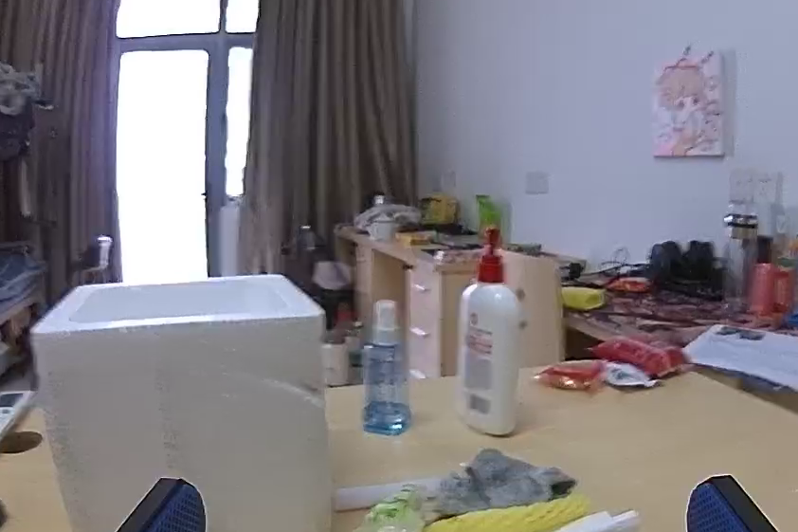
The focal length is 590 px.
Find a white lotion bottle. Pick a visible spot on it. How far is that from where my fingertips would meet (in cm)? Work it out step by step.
Where the fingertips would meet: at (443, 462), depth ~ 13.1 cm
White lotion bottle: at (490, 353), depth ~ 53.6 cm
Forward = object depth - fingertip depth = 53.6 - 13.1 = 40.5 cm
Right of the fingertips ~ 4.3 cm
Down from the fingertips ~ 0.5 cm
Distance = sqrt(forward**2 + right**2 + down**2) = sqrt(40.5**2 + 4.3**2 + 0.5**2) = 40.7 cm
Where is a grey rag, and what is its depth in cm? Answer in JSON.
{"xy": [502, 476], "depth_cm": 41.4}
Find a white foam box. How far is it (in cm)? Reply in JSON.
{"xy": [190, 410], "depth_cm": 30.9}
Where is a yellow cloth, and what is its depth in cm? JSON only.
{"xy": [507, 523], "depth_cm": 33.9}
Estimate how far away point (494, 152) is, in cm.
270.5
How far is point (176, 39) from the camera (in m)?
3.284
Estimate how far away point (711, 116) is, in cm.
141.1
